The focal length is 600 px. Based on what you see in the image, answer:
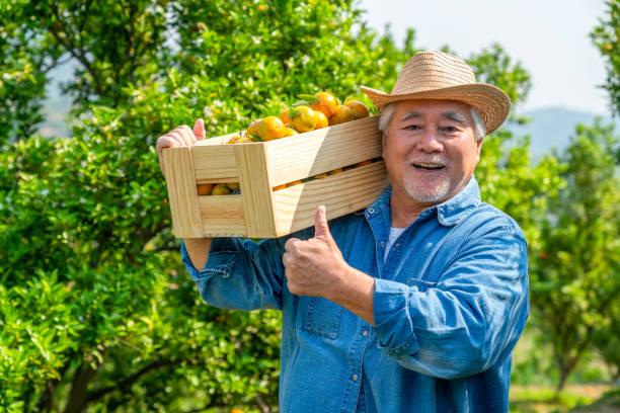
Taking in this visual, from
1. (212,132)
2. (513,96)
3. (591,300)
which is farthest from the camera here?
(591,300)

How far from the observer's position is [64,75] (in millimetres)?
5102

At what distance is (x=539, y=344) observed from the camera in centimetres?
1173

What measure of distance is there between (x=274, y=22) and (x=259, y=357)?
2.21 meters

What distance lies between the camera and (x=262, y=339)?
389 centimetres

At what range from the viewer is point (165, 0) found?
14.3ft

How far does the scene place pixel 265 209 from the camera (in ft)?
6.17

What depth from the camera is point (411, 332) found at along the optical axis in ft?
5.34

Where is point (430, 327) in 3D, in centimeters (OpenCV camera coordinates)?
(32, 33, 162)

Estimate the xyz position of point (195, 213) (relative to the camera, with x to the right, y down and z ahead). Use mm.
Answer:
(-389, 22, 2039)

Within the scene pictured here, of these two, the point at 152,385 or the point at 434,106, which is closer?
the point at 434,106

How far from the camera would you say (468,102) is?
7.09 ft

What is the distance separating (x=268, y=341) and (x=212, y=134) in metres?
1.39

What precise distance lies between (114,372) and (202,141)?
3.22m

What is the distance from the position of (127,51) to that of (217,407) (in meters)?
2.69

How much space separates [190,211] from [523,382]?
13845 mm

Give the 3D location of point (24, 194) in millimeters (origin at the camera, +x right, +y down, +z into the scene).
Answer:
(-1716, -70, 3627)

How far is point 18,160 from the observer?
13.3 feet

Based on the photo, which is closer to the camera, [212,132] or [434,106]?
[434,106]

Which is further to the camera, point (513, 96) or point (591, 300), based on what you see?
point (591, 300)

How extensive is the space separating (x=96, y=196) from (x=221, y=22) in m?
1.43

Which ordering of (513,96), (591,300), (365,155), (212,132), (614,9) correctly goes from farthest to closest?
(591,300) → (513,96) → (614,9) → (212,132) → (365,155)

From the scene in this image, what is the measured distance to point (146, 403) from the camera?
470 centimetres
